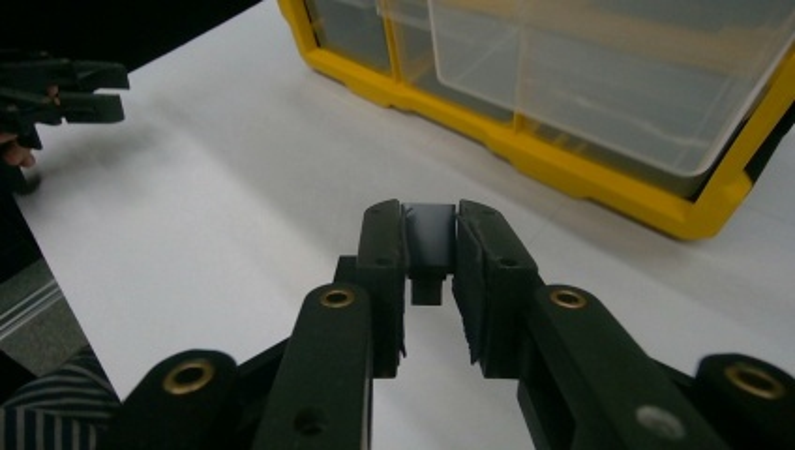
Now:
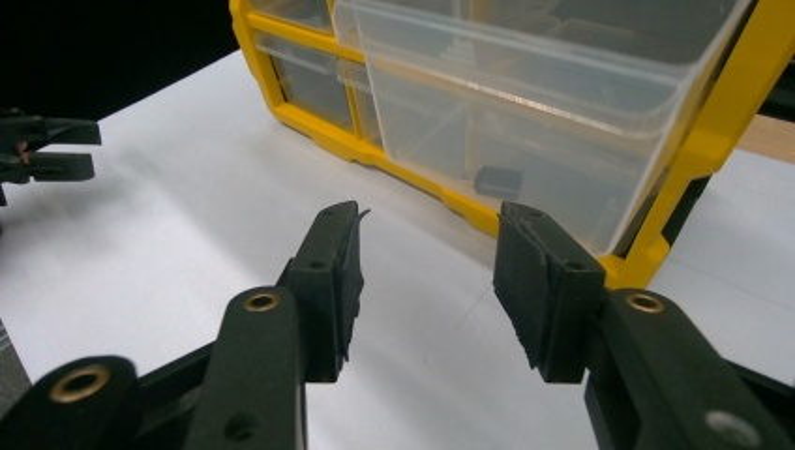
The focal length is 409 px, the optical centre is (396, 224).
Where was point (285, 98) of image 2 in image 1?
[318, 43]
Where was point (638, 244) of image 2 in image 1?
[714, 182]
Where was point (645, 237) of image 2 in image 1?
[725, 174]
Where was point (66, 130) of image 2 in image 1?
[94, 73]
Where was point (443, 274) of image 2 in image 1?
hidden
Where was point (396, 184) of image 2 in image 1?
[436, 131]
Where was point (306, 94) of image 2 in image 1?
[340, 36]
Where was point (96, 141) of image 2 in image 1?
[124, 85]
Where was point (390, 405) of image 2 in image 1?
[437, 351]
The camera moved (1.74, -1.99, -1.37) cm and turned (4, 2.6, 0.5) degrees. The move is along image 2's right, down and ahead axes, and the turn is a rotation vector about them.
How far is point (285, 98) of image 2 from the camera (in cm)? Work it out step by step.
In image 1: (318, 43)
Lens distortion: small
Without the rotation = (318, 43) rotated by (-4, -2.6, -0.5) degrees = (300, 75)
Disparity in y = 75 - 98 = -23 px
Pixels from centre = 75 - 224 = -149 px
Depth = (focal length * move down - pixels from centre * move ahead) / disparity = (409 * (-1.99) - (-149) * (-1.37)) / (-23) = (-813.91 - 204.13) / (-23) = -1018.04 / (-23) = 44.3 cm
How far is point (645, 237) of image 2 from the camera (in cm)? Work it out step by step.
In image 1: (725, 174)
Lens distortion: small
Without the rotation = (725, 174) rotated by (-4, -2.6, -0.5) degrees = (693, 201)
Disparity in x = 693 - 645 = 48 px
Pixels from centre = 693 - 396 = 297 px
Depth = (focal length * move right - pixels from centre * move ahead) / disparity = (409 * 1.74 - 297 * (-1.37)) / 48 = (711.66 - (-406.89)) / 48 = 1118.55 / 48 = 23.3 cm
